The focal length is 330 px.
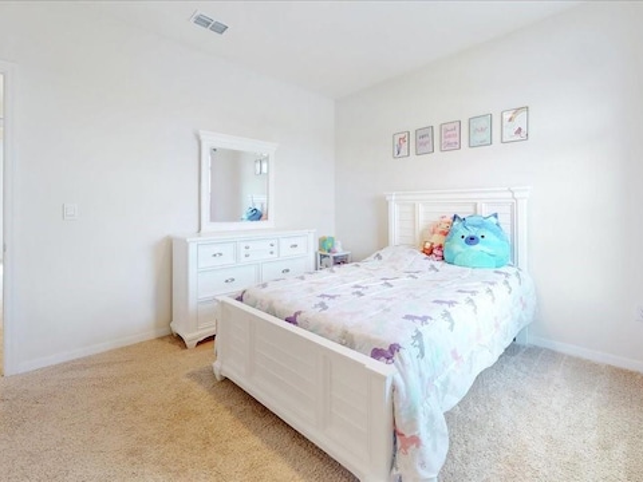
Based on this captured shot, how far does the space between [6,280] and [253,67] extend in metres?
2.76

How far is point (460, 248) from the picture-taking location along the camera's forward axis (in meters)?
2.61

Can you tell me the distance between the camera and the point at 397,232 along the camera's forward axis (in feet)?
11.6

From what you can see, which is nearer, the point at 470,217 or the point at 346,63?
the point at 470,217

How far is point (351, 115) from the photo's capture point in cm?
419

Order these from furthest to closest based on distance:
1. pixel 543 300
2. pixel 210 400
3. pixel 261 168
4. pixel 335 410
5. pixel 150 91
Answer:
pixel 261 168 > pixel 150 91 > pixel 543 300 > pixel 210 400 > pixel 335 410

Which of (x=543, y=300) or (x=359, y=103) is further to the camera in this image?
(x=359, y=103)

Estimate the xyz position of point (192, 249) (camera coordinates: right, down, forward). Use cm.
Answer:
(-104, 7, 284)

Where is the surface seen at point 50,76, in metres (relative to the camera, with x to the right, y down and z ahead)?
(-1.91, -1.17, 2.57)

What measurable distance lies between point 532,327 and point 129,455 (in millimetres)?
2844

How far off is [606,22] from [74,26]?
12.7ft

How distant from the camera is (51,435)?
1785 mm

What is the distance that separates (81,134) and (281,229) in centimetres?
191

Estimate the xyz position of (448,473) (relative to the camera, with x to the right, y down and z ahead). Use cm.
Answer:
(54, 98, 137)

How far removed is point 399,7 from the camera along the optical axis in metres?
2.46

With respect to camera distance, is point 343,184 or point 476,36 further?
point 343,184

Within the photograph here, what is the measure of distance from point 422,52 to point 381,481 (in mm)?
3328

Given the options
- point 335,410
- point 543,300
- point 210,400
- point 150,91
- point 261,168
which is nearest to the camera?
point 335,410

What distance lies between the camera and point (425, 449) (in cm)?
120

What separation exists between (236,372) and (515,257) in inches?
90.6

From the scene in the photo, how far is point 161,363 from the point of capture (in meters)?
2.57

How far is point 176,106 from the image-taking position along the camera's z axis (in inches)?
124

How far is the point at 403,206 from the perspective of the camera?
3.49m
